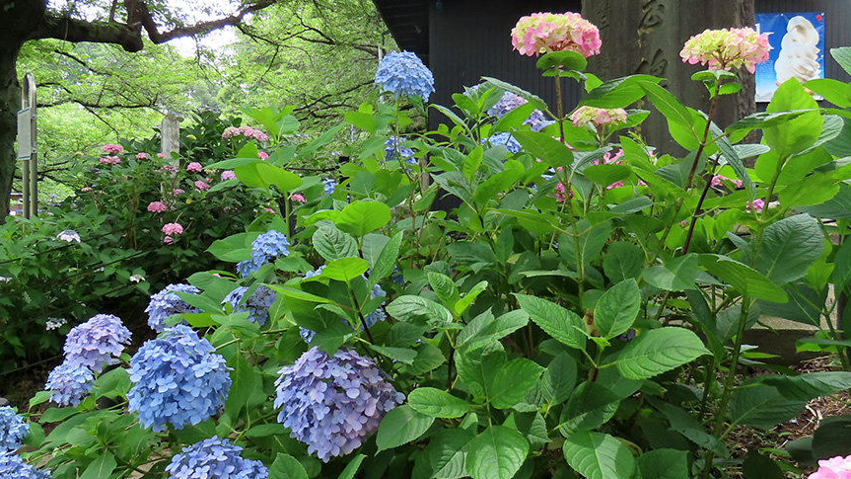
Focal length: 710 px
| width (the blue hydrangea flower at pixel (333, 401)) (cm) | 15.3 |
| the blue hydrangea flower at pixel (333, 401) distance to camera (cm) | 105.4 |
